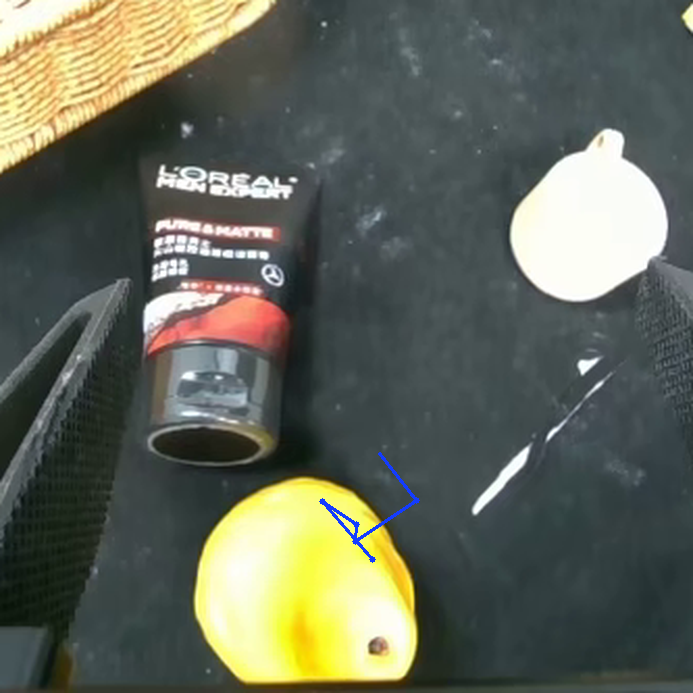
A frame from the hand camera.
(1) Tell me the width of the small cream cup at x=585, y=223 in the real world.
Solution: 2.5 inches
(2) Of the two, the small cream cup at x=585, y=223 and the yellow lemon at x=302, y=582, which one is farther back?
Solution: The small cream cup
